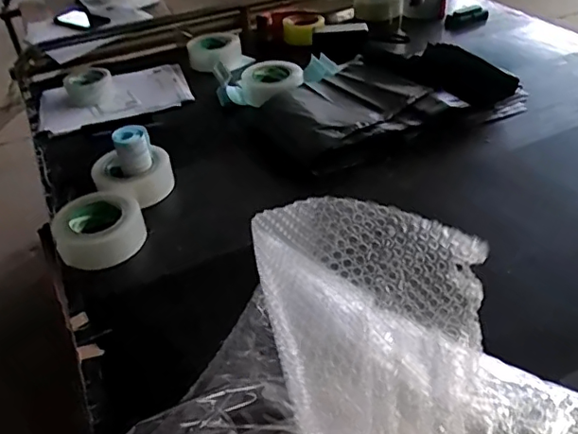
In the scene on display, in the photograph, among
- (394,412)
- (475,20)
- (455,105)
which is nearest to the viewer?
(394,412)

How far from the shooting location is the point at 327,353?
1.199 feet

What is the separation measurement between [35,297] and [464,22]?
140.5 cm

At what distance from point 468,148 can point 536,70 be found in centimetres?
35.6

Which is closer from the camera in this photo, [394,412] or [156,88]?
[394,412]

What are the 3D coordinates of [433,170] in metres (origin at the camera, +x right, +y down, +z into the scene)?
(0.224, -0.072, 0.857)

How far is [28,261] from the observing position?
154.9 cm

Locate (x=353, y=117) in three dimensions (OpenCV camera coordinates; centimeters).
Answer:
(10.6, -16.5, 91.3)

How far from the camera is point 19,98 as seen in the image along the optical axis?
0.972m

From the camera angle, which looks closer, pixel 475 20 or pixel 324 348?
pixel 324 348

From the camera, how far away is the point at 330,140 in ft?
2.794

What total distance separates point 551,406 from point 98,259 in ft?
1.795

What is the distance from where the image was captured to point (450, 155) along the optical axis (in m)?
0.884

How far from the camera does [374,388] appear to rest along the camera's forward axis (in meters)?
0.354

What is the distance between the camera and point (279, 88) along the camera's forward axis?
39.44 inches

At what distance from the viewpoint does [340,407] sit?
13.79 inches

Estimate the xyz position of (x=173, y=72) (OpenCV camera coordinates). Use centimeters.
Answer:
(-22.8, -28.6, 107.6)

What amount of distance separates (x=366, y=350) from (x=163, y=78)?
2.662 ft

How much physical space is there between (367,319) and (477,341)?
74 mm

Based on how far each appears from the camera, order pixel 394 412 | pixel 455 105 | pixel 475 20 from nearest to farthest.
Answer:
pixel 394 412, pixel 455 105, pixel 475 20

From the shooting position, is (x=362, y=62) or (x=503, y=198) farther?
(x=362, y=62)

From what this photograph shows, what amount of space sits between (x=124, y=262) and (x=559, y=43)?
98.7cm

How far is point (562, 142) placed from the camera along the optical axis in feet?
3.007
